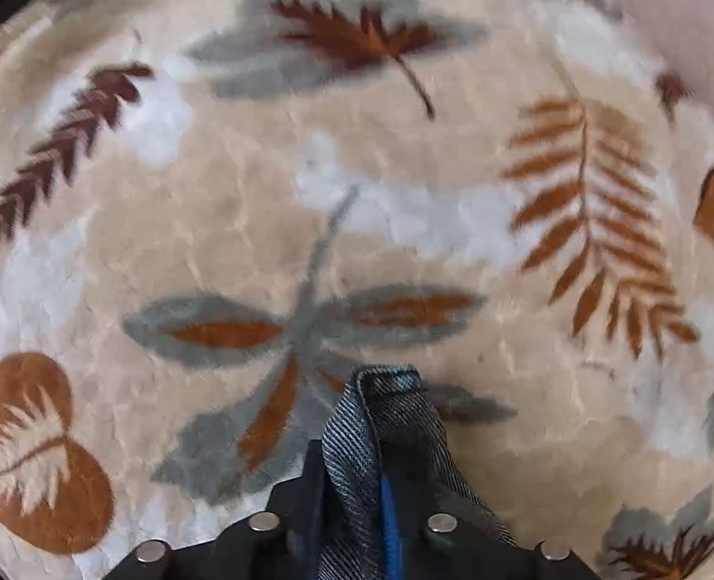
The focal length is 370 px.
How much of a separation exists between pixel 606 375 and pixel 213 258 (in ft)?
0.645

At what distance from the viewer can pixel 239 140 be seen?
0.168 metres

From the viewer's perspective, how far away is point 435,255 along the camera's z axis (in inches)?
6.33

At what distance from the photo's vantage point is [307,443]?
0.475ft

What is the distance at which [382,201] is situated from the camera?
164 mm

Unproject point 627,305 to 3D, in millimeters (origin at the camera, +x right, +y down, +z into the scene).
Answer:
(143, 2, 158)

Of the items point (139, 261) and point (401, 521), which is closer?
point (401, 521)

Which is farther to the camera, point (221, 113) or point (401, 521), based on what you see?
point (221, 113)

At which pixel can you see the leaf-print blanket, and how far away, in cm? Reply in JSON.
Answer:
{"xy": [341, 199], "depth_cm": 16.4}

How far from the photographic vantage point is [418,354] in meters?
0.153

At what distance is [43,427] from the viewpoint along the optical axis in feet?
0.450

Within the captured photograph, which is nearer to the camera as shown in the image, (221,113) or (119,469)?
(119,469)

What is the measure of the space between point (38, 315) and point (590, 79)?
1.218ft

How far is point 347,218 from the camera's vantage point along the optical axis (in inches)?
6.39

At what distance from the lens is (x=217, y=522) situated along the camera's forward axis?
13.6 centimetres

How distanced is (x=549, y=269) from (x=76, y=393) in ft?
0.795

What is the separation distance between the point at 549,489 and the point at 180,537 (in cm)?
18.1

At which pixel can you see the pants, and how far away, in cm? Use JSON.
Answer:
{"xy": [383, 410], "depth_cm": 12.4}

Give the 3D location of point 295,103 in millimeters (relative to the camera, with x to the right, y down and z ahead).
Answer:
(-30, -98, 173)
